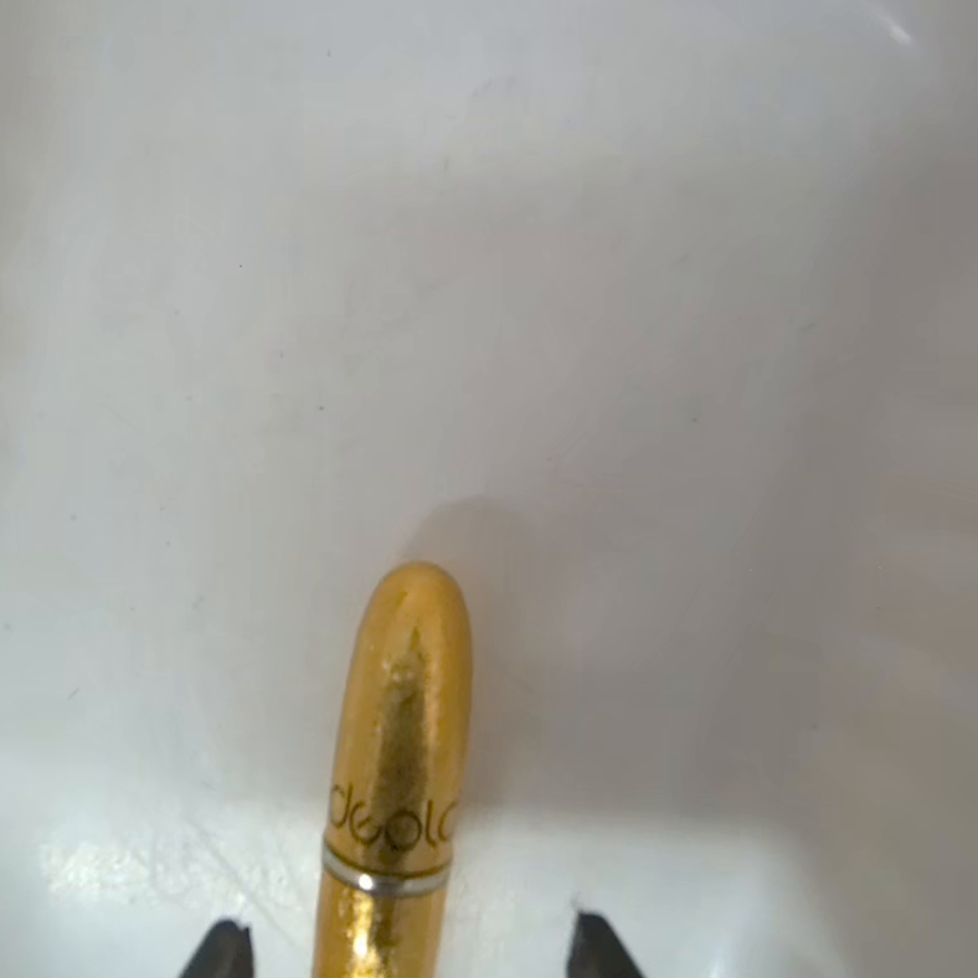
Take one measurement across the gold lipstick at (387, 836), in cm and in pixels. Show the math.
Actual span: about 1.8 cm
Edge pixels: (326, 828), (452, 846)
Span in pixels = sqrt((452 - 326)^2 + (846 - 828)^2) = 127 px
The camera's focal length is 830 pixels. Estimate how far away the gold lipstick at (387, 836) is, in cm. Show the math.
Distance from the camera = focal length * actual span / span in pixels = 830 * 1.8 / 127 = 11.8 cm
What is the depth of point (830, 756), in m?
0.13
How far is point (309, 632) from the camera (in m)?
0.14
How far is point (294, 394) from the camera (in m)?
0.13
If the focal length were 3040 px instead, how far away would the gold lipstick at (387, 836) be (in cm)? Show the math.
Distance from the camera = focal length * actual span / span in pixels = 3040 * 1.8 / 127 = 43.1 cm
